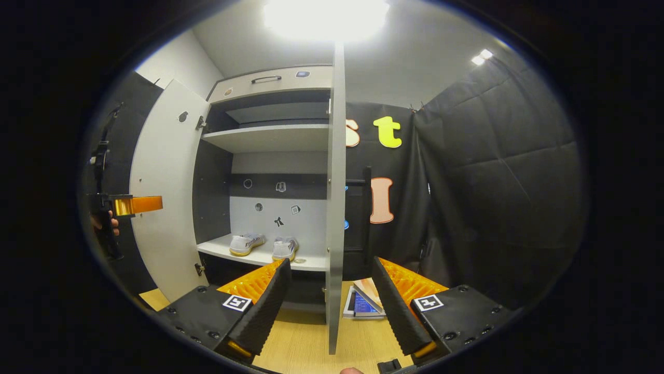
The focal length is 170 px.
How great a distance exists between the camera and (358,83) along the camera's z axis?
3.387ft

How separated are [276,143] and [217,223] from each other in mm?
462

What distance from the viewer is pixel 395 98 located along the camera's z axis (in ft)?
3.409

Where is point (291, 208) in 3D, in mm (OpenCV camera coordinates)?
(-178, 88, 696)

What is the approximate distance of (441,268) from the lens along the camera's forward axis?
0.720 metres

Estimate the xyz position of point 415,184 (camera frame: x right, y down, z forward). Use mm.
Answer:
(519, -42, 960)

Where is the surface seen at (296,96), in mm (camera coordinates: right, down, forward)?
(-130, -372, 490)

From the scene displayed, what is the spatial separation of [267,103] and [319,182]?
1.420 feet

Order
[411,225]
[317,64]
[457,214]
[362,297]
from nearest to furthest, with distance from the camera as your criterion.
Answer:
[317,64]
[362,297]
[457,214]
[411,225]

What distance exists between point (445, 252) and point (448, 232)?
0.455 feet

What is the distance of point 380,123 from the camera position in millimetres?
1012

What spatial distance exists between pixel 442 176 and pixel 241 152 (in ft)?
3.442

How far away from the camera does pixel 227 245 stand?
49.0 centimetres

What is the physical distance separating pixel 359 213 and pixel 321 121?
1.929 feet

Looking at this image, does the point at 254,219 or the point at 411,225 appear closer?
the point at 254,219

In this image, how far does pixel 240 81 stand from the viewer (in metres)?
0.414

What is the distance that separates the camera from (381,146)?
99.2 cm

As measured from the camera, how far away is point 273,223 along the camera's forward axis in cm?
68.9

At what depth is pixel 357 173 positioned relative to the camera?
0.961 metres

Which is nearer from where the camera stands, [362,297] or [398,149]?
[362,297]

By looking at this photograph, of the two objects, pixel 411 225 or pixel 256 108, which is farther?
pixel 411 225

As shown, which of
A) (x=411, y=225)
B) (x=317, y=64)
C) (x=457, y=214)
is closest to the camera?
(x=317, y=64)

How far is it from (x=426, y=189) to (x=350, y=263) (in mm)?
688
